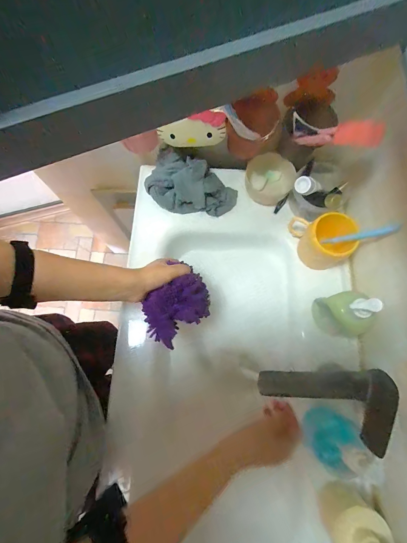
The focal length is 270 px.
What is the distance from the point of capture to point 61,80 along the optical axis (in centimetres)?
18.9

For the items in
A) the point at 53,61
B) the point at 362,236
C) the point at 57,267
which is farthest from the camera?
the point at 362,236

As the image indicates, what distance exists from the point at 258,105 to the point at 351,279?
0.38 metres

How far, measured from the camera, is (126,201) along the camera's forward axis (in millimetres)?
923

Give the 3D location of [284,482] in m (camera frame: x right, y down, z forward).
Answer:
(0.160, 0.416, 0.543)

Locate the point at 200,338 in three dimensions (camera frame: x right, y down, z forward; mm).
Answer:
(-6, 155, 626)

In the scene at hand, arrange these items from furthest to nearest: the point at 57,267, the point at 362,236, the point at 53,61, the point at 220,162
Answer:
the point at 220,162, the point at 362,236, the point at 57,267, the point at 53,61

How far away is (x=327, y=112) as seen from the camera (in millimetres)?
508

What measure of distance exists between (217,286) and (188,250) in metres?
0.11

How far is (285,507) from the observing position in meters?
0.52

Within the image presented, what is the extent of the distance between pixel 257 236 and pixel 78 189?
0.57 m

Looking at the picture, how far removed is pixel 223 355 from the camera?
617 millimetres

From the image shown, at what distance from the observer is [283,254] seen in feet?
1.97

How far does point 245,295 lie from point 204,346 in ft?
0.50

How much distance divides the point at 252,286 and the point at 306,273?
0.12 metres

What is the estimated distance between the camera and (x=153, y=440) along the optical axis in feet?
1.88

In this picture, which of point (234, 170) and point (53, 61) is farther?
point (234, 170)

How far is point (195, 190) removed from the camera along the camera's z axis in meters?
0.58

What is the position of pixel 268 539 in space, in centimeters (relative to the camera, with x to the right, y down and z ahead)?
(11.6, 47.8, 49.3)

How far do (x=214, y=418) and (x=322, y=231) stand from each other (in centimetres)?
45.8

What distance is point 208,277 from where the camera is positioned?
24.98 inches

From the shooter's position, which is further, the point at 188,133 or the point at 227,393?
the point at 227,393

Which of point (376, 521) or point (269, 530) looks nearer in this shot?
point (376, 521)
